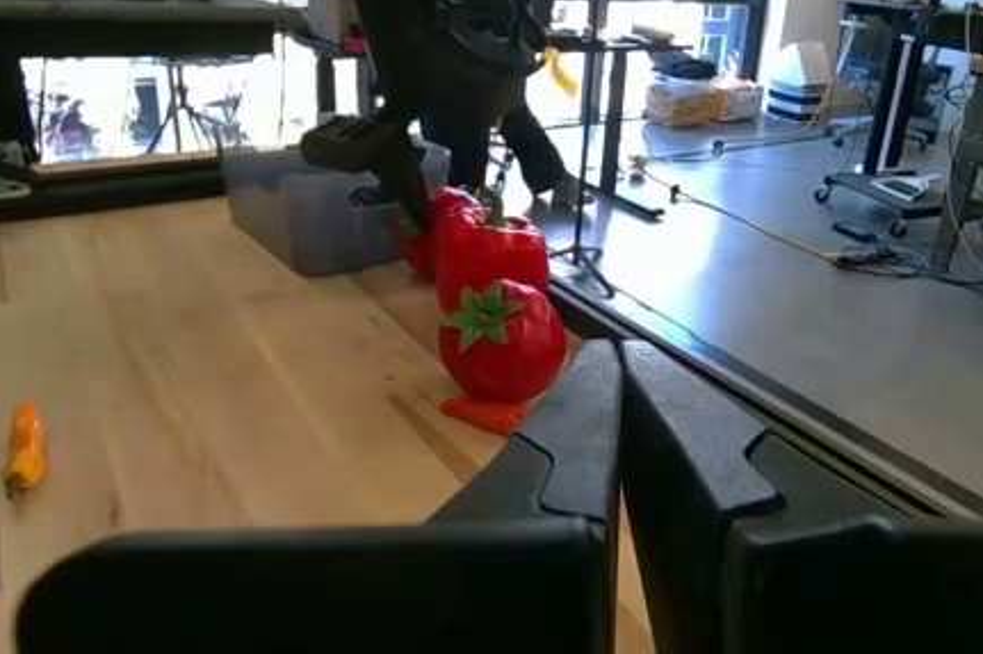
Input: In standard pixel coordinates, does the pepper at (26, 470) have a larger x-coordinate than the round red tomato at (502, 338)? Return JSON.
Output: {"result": "no"}
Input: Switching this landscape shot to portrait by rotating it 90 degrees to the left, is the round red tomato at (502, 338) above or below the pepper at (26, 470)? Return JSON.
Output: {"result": "above"}
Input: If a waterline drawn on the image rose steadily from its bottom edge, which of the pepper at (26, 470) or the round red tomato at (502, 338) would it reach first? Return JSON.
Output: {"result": "the pepper"}
